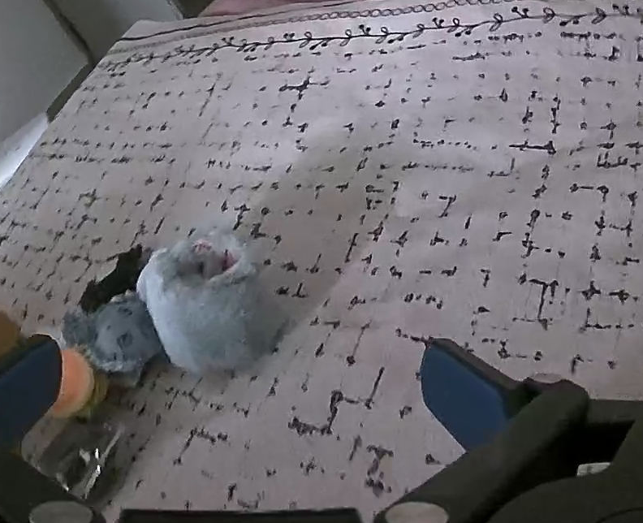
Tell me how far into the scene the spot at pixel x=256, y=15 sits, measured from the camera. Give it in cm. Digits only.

62.7

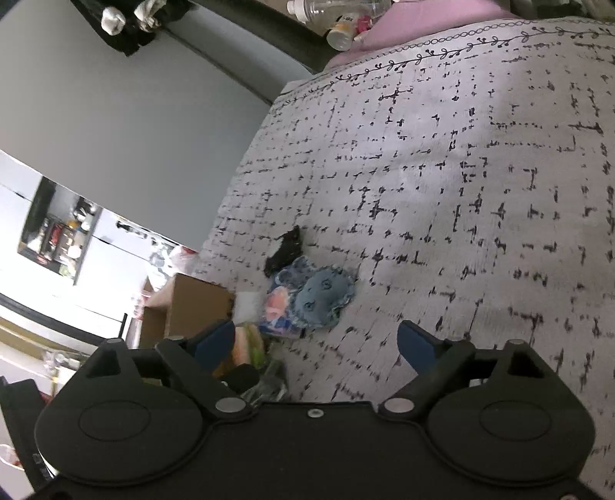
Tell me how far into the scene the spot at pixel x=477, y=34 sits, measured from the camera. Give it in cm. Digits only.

21.5

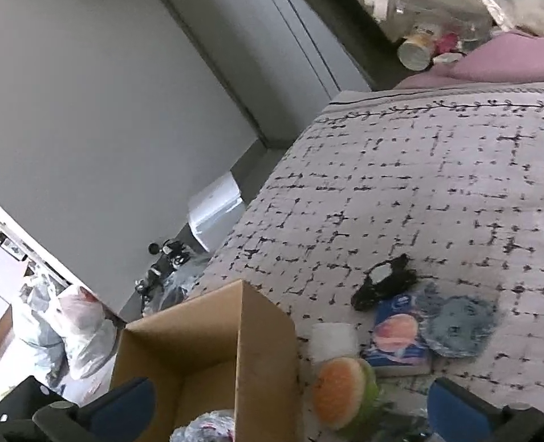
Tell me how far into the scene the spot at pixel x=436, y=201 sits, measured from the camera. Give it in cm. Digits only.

42.2

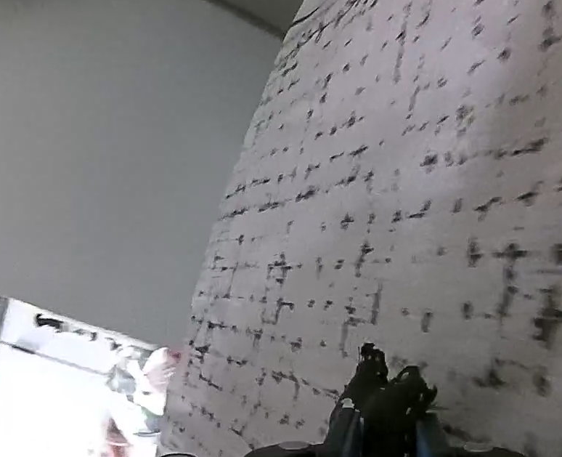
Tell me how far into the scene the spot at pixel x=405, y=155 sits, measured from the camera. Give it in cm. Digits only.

24.4

